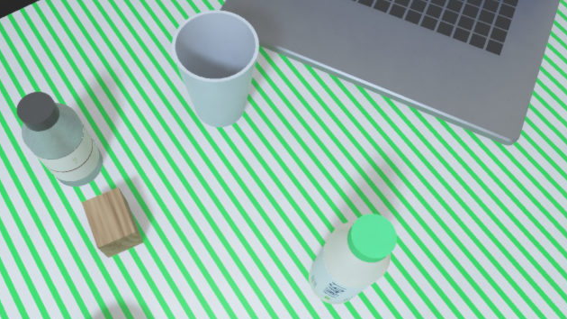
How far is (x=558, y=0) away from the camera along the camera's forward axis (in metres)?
0.606

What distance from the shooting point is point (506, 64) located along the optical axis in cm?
56.2

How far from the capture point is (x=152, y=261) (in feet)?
1.483

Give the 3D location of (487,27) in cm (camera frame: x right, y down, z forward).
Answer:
(23.1, -15.0, 58.0)

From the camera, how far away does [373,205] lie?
493 millimetres

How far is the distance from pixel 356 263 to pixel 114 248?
0.226m

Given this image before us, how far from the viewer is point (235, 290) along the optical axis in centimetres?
44.8

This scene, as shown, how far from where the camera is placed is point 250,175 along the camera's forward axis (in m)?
0.496

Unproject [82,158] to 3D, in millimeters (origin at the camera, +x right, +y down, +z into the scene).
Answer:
(-185, -1, 438)

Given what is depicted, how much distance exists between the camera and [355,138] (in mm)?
523

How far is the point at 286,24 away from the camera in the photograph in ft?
1.845

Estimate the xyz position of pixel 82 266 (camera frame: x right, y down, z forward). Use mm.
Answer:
(-189, 100, 444)

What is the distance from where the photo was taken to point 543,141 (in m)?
0.539

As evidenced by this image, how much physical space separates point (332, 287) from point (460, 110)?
254 mm
